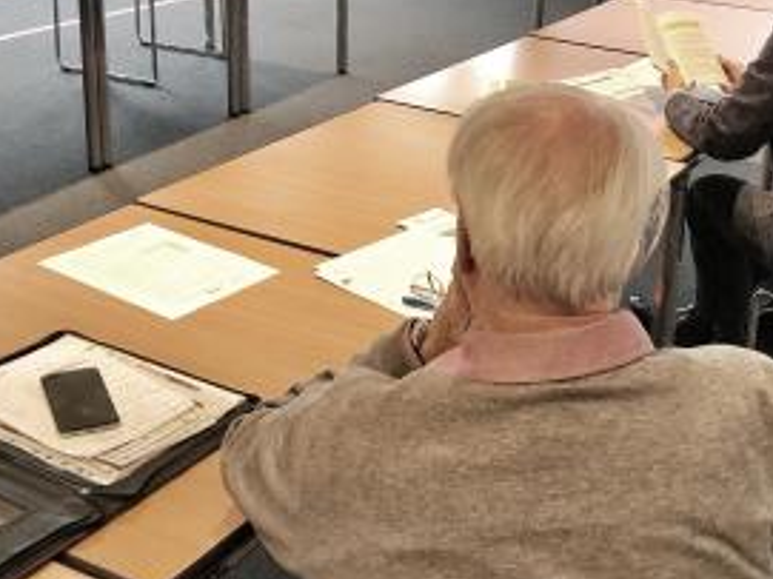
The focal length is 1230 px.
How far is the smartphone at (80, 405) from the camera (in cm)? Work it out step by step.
Opposite edges: (69, 368), (90, 432)
Physical size across the view: about 6.9 cm
Size in pixels = sqrt((90 - 69)^2 + (432 - 368)^2) = 67 px
Depth = focal length * physical size / size in pixels = 1230 * 6.9 / 67 = 126.7 cm
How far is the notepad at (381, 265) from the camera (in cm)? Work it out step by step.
Opposite edges: (322, 279), (451, 215)
Physical size across the view: about 19.6 cm
Size in pixels = sqrt((451 - 322)^2 + (279 - 215)^2) = 144 px
Depth = focal length * physical size / size in pixels = 1230 * 19.6 / 144 = 167.4 cm
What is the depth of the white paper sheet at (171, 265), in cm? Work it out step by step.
Opposite edges: (40, 262), (275, 273)
Physical size across the view: about 31.2 cm
Size in pixels = sqrt((275 - 40)^2 + (273 - 262)^2) = 235 px
Depth = focal length * physical size / size in pixels = 1230 * 31.2 / 235 = 163.3 cm
